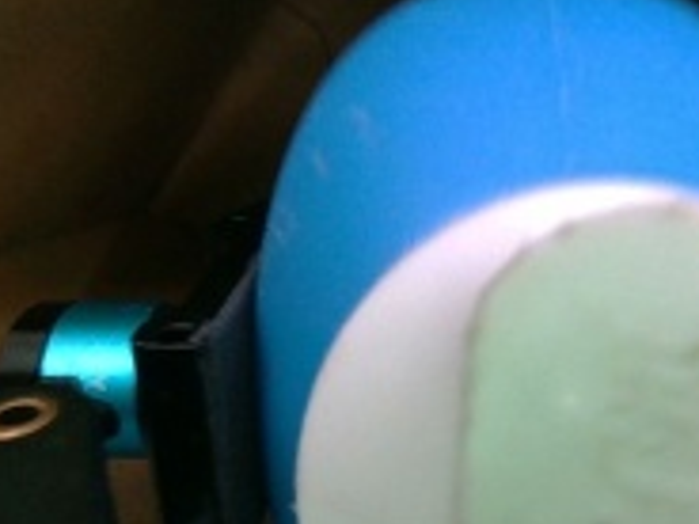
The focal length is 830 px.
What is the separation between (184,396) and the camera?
0.264 ft

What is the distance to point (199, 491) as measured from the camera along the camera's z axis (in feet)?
0.272

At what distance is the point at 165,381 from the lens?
3.16 inches

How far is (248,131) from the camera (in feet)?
0.786
